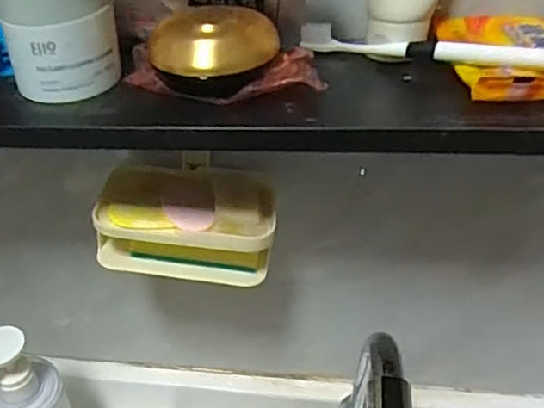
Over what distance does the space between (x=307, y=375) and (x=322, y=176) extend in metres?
0.244

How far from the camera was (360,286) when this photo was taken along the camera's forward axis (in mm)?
583

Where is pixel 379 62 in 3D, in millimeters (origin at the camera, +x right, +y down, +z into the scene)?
(64, -89, 403)

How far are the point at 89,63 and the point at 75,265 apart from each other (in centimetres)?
29.8

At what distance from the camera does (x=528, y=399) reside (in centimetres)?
65.2

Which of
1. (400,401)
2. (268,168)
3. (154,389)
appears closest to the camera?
(400,401)

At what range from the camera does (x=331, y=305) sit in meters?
0.591

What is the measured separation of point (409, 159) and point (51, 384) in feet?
1.226

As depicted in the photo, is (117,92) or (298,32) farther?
(298,32)

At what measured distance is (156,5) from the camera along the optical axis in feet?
1.338

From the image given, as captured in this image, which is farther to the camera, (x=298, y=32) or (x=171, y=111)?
(x=298, y=32)

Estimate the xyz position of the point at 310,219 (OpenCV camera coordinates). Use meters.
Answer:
(0.032, 0.015, 0.547)

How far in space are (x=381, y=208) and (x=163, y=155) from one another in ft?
0.656

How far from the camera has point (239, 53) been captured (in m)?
0.360

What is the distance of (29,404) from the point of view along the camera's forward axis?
490 mm

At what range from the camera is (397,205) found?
1.783 ft

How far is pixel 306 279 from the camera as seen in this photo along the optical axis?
57.6 centimetres

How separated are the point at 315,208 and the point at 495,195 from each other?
0.475ft

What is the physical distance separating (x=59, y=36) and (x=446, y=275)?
39.9 centimetres

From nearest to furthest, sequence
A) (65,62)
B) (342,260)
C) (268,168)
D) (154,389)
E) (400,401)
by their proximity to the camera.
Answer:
(65,62) < (400,401) < (268,168) < (342,260) < (154,389)

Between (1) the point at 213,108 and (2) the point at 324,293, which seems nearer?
(1) the point at 213,108

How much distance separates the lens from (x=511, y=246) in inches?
22.33

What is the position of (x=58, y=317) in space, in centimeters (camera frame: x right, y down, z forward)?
(-23.2, 12.2, 60.3)
